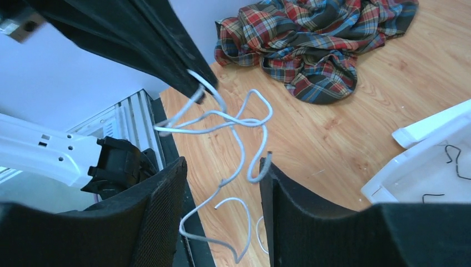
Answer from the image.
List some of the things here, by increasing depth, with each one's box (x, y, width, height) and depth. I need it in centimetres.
white plastic box: [362, 108, 109, 96]; 33.6 cm
plaid cloth: [215, 0, 203, 104]; 45.9 cm

